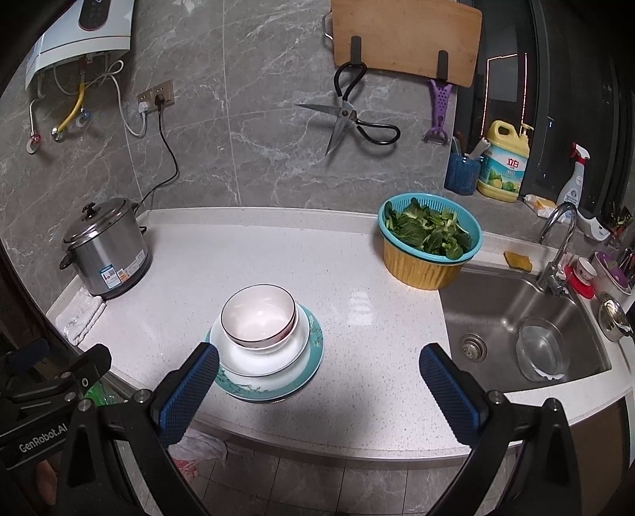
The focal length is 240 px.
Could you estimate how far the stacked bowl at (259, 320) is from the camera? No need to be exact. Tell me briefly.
16 inches.
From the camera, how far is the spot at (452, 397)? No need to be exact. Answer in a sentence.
The spot at (452, 397) sits about 3 inches away.
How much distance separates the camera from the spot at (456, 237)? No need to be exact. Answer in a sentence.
That's 17 inches.
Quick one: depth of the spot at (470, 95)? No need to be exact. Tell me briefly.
Close to 18 inches.
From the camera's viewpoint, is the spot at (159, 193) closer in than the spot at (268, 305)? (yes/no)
No
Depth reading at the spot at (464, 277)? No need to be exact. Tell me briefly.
Maybe 25 inches.
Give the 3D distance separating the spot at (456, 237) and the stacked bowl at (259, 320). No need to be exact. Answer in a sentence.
My estimate is 16 inches.
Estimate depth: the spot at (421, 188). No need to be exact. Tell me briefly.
About 23 inches.
